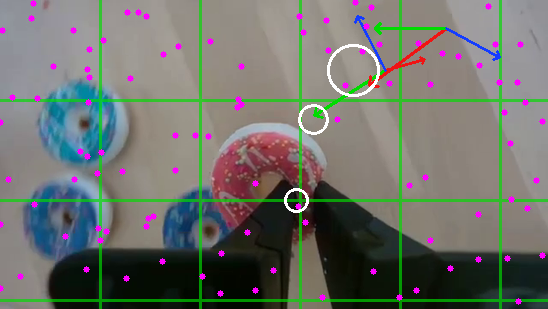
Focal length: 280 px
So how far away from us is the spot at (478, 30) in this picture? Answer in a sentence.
The image puts the spot at (478, 30) at a depth of 0.15 m.

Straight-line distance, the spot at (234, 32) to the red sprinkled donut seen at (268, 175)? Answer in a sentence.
From the spot at (234, 32) to the red sprinkled donut seen at (268, 175) it is 0.10 m.

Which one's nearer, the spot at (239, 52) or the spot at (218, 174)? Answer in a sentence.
From the camera's viewpoint, the closer of the spot at (239, 52) and the spot at (218, 174) is the spot at (218, 174).

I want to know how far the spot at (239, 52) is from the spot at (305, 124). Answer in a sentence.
Measured point to point, the spot at (239, 52) and the spot at (305, 124) are 0.06 m apart.

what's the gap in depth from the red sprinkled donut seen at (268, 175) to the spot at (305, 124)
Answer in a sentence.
Along the viewing axis, the spot at (305, 124) lies beyond the red sprinkled donut seen at (268, 175) by 0.05 m.

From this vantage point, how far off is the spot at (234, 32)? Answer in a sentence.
Seen from the camera, the spot at (234, 32) lies at a depth of 0.16 m.

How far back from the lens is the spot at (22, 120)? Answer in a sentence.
Looking through the camera, the spot at (22, 120) is about 0.17 m away.

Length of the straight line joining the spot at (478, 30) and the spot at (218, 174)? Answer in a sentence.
Measured point to point, the spot at (478, 30) and the spot at (218, 174) are 0.16 m apart.

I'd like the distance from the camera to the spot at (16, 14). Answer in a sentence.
The estimated depth of the spot at (16, 14) from the camera is 0.17 m.

